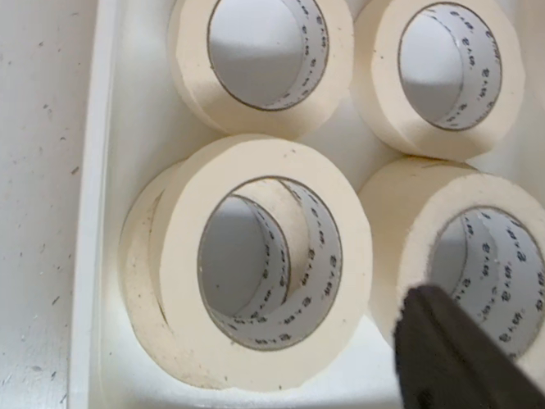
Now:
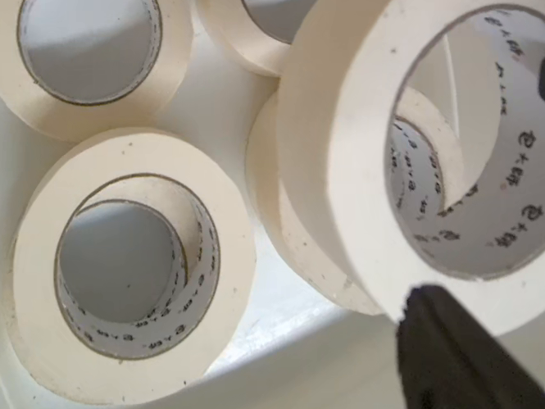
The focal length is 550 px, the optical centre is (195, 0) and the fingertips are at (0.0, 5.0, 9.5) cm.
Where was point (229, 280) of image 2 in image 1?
[341, 310]
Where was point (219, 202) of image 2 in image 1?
[351, 234]
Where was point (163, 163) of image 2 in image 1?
[315, 179]
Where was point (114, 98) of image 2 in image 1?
[269, 109]
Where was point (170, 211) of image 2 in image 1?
[289, 229]
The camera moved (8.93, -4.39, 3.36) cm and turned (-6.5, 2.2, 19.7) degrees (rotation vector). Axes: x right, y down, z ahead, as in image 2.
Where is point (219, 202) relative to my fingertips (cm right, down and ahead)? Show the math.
Same point in image 1: (351, 234)
Lens distortion: small
Without the rotation = (351, 234) rotated by (6.5, -2.2, -19.7) degrees = (380, 104)
Disparity in x = 380 - 219 = 161 px
Pixels from centre = 380 - 195 = 185 px
Depth = (focal length × move right - pixels from centre × move ahead) / disparity = (550 × 8.93 - 185 × 3.36) / 161 = (4911.5 - 621.6) / 161 = 4289.9 / 161 = 26.6 cm
Right of the camera ≈ 1.2 cm
Down from the camera ≈ 9.2 cm
Offset = (right, down, depth) - fingertips = (1.2, 9.2, 26.6) - (0.0, 5.0, 9.5) = (1.2, 4.2, 17.1) cm
Between the fingers? no
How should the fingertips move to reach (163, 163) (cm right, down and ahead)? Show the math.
Same point in image 1: (315, 179)
Lens distortion: small
Without the rotation = (315, 179) rotated by (6.5, -2.2, -19.7) degrees = (332, 67)
Disparity in x = 332 - 163 = 169 px
Pixels from centre = 332 - 195 = 137 px
Depth = (focal length × move right - pixels from centre × move ahead) / disparity = (550 × 8.93 - 137 × 3.36) / 169 = (4911.5 - 460.32) / 169 = 4451.18 / 169 = 26.3 cm
Right of the camera ≈ -1.5 cm
Down from the camera ≈ 7.3 cm
Offset = (right, down, depth) - fingertips = (-1.5, 7.3, 26.3) - (0.0, 5.0, 9.5) = (-1.5, 2.3, 16.8) cm
Between the fingers? no
